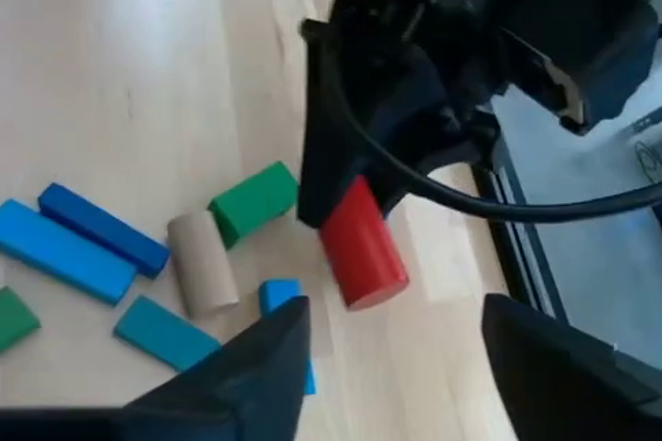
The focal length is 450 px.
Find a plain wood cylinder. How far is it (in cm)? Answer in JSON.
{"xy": [208, 286], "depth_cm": 26.3}
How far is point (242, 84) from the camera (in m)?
0.36
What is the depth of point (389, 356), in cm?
33.5
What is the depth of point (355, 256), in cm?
18.4
